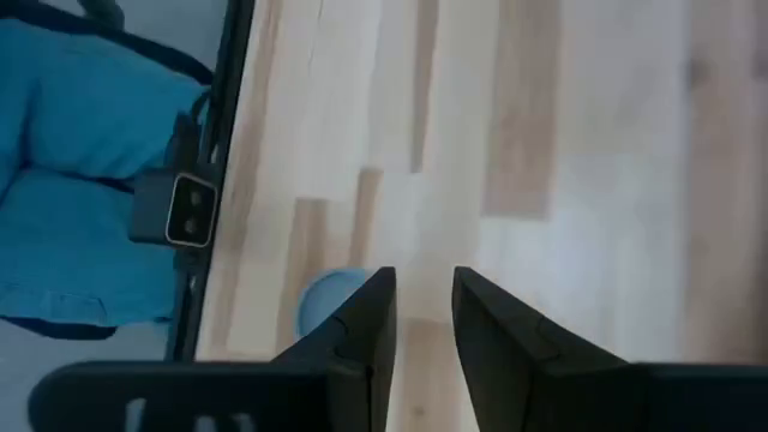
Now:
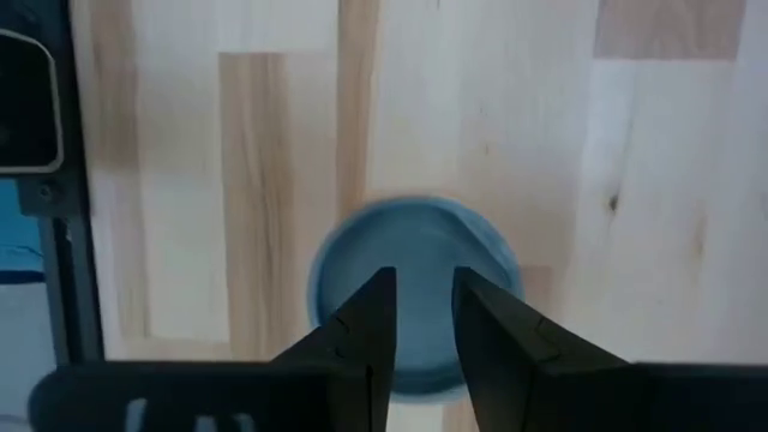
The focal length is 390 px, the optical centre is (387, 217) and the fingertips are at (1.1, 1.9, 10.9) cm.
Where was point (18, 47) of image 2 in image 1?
[203, 187]
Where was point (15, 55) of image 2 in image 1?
[201, 190]
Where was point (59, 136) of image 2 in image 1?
[210, 230]
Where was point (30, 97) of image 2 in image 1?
[206, 212]
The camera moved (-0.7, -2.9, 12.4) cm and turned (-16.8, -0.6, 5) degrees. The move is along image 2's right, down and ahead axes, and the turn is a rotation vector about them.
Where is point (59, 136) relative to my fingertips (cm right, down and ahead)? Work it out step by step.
In image 1: (210, 230)
Lens distortion: small
Corrected for the turn = (210, 230) rotated by (16.8, 0.6, -5) degrees = (207, 130)
Shift in x = 207 − 59 = 148 px
Pixels from centre = 207 − 387 = -180 px
Depth = (focal length × move right − pixels from centre × move ahead) / shift = (390 × (-0.7) − (-180) × 12.4) / 148 = (-273 − (-2232)) / 148 = 1959 / 148 = 13.2 cm
Right of the camera ≈ -11.3 cm
Down from the camera ≈ -2.8 cm
From the fingertips = (right, down, depth) − fingertips = (-11.3, -2.8, 13.2) − (1.1, 1.9, 10.9) = (-12.4, -4.7, 2.3) cm
Is that point where the fingertips would close? no
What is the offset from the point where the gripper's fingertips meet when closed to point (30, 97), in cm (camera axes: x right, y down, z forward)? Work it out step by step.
In image 1: (206, 212)
Lens distortion: small
Corrected for the turn = (206, 212) rotated by (16.8, 0.6, -5) degrees = (199, 111)
Shift in x = 199 − 30 = 169 px
Pixels from centre = 199 − 387 = -188 px
Depth = (focal length × move right − pixels from centre × move ahead) / shift = (390 × (-0.7) − (-188) × 12.4) / 169 = (-273 − (-2331.2)) / 169 = 2058.2 / 169 = 12.2 cm
Right of the camera = (x − centre x) × depth / focal length = (30 − 387) × 12.2 / 390 = -11.2 cm
Down from the camera = (y − centre y) × depth / focal length = (97 − 217) × 12.2 / 390 = -3.8 cm
From the fingertips = (right, down, depth) − fingertips = (-11.2, -3.8, 12.2) − (1.1, 1.9, 10.9) = (-12.3, -5.7, 1.3) cm
Is that point where the fingertips would close? no
